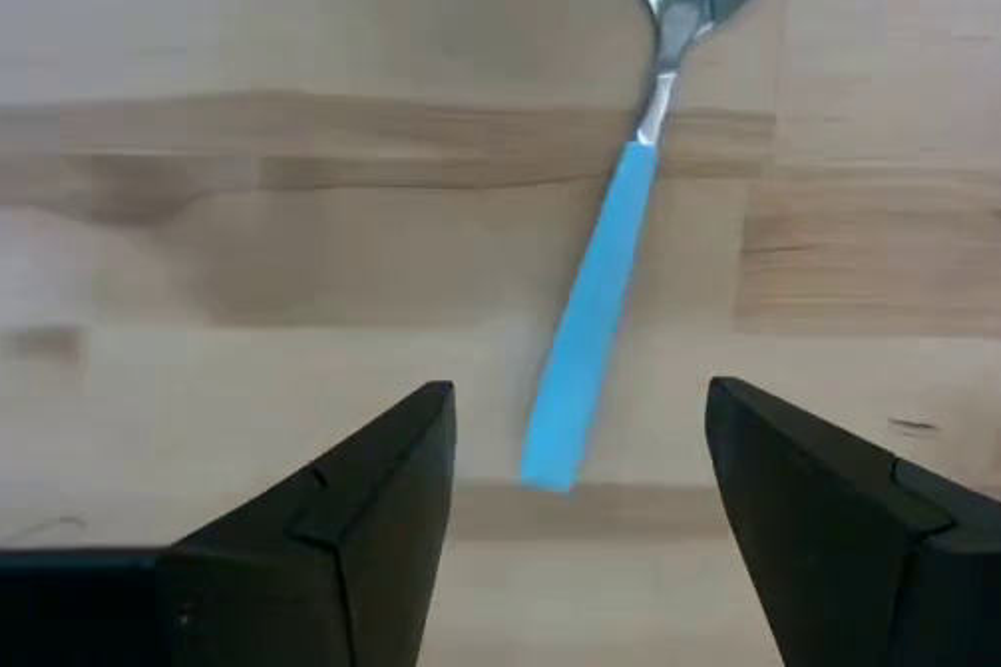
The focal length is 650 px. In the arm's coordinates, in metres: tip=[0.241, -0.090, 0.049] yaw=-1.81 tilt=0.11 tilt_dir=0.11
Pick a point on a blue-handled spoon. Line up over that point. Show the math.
Blue-handled spoon: pixel (596, 309)
Where the gripper would land: (584, 325)
Gap right in the picture ≈ 0.003 m
Gap up in the picture ≈ 0.004 m
Picture right, in the arm's axes = (cos(yaw), sin(yaw)) = (cos(-1.81), sin(-1.81)) = (-0.237, -0.972)
Picture up, in the arm's axes = (-sin(yaw), cos(yaw)) = (0.972, -0.237)
Move = gap right × picture right + gap up × picture up = 0.003 × (-0.237, -0.972) + 0.004 × (0.972, -0.237) = (0.003, -0.004) m
Target = tip + move = (0.241, -0.090) + (0.003, -0.004) = (0.244, -0.094) m
Length of the move = √(0.003² + (-0.004)²) = 0.005 m
Lined up before the move (within 0.02 m)? 0.005 < 0.02, so yes
